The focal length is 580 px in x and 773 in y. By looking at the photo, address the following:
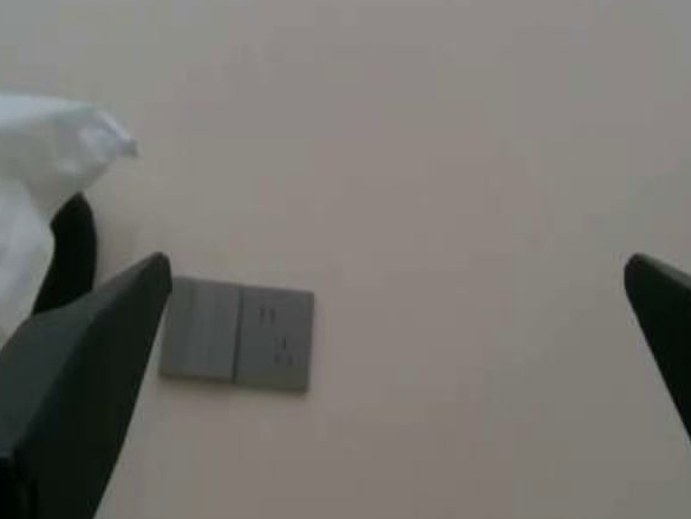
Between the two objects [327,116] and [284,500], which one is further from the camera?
[327,116]

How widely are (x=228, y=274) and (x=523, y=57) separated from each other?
0.429 m

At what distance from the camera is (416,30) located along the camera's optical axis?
2.460ft

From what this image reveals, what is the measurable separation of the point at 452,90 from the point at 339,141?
154 millimetres

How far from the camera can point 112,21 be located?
0.736 m

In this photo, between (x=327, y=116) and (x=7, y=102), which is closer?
(x=7, y=102)

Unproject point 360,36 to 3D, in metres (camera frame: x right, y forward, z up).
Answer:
(0.020, 0.746, 0.216)

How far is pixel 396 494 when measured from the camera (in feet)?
2.030

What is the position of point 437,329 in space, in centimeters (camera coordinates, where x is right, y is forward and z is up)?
(10.6, 66.7, -6.0)

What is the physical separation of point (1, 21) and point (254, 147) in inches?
13.73

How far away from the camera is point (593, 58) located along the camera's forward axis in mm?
750

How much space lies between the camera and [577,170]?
717 mm

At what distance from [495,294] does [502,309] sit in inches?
0.58

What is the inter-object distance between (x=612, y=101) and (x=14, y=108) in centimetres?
69.2

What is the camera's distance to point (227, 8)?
0.746 m

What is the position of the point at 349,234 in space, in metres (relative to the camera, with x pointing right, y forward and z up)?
(0.004, 0.691, 0.022)

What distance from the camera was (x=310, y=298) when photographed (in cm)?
67.0

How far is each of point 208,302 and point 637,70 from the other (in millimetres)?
586

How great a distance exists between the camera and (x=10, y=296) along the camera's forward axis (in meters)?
0.530

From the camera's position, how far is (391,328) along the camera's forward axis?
66.5cm

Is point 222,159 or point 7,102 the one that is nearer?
point 7,102
